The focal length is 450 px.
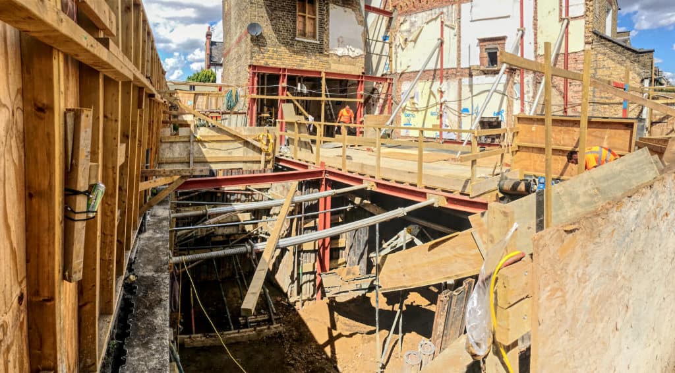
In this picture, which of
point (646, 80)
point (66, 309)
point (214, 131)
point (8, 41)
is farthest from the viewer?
point (646, 80)

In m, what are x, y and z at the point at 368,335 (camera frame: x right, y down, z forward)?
(0.70, 3.32, 9.95)

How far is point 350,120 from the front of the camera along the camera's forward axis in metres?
17.5

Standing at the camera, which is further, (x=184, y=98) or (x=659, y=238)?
(x=184, y=98)

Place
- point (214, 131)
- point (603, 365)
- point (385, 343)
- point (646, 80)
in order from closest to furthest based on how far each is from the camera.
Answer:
point (603, 365) → point (385, 343) → point (214, 131) → point (646, 80)

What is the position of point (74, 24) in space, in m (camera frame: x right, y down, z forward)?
(-1.01, -0.62, 1.72)

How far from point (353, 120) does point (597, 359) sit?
696 inches

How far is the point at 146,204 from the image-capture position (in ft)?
18.5

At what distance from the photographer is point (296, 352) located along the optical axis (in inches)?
373

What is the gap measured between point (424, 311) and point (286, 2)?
47.6 ft

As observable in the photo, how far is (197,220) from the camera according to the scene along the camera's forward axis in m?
13.8

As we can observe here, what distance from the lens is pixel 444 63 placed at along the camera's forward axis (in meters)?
22.5

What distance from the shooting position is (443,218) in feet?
34.1

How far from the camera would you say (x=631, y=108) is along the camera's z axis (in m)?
17.4

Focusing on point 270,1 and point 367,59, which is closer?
point 270,1

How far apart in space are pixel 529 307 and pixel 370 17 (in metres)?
23.0

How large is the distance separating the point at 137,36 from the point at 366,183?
5787mm

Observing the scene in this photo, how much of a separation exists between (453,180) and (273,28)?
13647 millimetres

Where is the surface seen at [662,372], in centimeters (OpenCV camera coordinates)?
(396, 227, 546)

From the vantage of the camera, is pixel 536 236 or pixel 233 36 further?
pixel 233 36

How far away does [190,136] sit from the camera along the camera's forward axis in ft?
36.6

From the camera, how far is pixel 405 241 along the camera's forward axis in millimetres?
9406

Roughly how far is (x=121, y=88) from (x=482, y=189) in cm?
591
